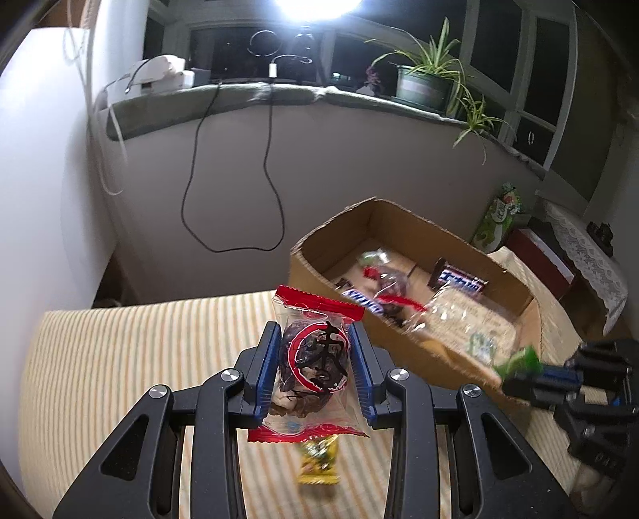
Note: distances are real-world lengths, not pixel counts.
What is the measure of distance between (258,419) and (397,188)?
0.620 m

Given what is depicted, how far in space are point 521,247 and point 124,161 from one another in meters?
1.171

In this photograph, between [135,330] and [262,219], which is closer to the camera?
[135,330]

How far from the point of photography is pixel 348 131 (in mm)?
454

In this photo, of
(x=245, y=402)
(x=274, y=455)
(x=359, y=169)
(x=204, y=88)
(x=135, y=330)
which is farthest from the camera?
(x=359, y=169)

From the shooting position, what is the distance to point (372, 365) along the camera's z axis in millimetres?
85

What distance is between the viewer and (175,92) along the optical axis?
305 millimetres

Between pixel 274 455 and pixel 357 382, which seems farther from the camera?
pixel 274 455

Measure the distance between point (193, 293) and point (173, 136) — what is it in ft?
1.343

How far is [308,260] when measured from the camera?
241mm

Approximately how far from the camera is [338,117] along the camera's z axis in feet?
1.398

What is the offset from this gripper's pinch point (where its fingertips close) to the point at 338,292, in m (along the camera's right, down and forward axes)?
(0.017, -0.014, 0.051)

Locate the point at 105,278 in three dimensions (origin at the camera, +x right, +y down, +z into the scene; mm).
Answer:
(-515, 32, 438)

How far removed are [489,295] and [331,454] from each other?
0.260m

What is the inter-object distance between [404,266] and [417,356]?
0.158m

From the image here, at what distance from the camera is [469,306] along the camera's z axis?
0.669 feet

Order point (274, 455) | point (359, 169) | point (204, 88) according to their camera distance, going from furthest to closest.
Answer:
point (359, 169), point (204, 88), point (274, 455)

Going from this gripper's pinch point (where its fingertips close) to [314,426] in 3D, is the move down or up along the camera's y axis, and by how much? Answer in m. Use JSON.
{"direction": "down", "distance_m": 0.036}

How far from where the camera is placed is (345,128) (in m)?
0.447

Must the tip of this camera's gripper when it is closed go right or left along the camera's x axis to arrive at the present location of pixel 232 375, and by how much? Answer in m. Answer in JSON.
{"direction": "left", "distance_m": 0.029}

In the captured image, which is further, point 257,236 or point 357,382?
point 257,236

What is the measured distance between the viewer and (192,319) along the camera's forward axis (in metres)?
0.211

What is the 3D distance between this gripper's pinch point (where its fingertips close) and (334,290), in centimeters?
5.7

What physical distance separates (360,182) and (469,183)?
398mm

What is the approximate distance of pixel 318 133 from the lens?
440mm

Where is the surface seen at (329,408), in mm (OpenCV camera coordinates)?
(6, 64, 97)

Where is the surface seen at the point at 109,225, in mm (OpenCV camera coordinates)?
(-460, -89, 401)
